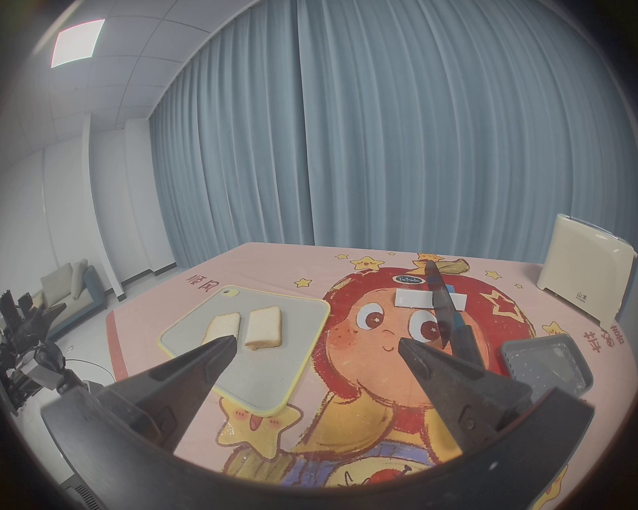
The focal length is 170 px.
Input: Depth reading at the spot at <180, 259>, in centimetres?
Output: 241.7
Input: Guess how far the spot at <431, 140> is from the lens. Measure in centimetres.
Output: 65.1
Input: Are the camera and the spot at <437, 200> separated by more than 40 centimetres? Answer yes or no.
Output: yes
